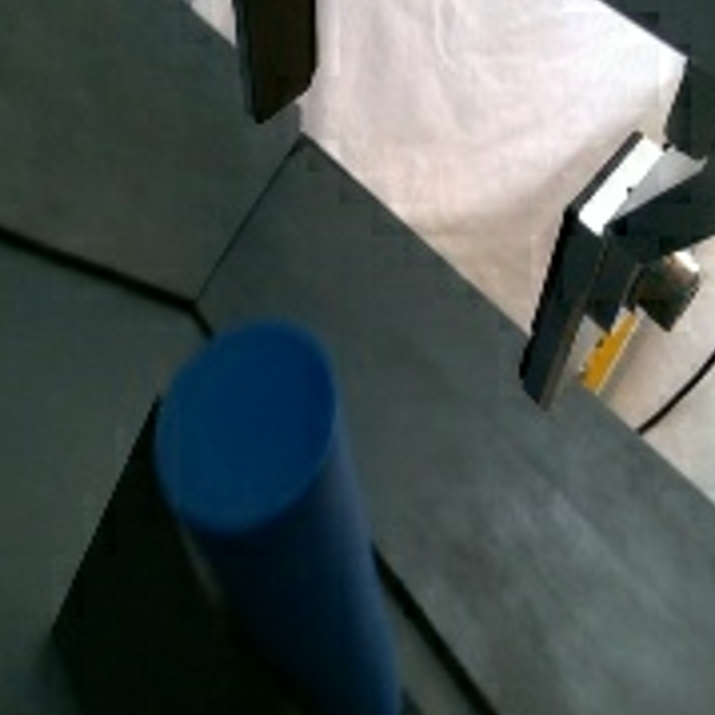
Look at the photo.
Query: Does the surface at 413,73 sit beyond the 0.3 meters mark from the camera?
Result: yes
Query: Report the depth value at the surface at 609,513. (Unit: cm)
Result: 42.1 centimeters
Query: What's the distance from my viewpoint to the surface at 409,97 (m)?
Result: 0.716 meters
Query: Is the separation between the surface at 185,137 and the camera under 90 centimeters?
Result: yes
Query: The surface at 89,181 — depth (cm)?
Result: 45.3 centimeters
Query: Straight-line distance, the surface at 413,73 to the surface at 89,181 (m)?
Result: 0.403 meters
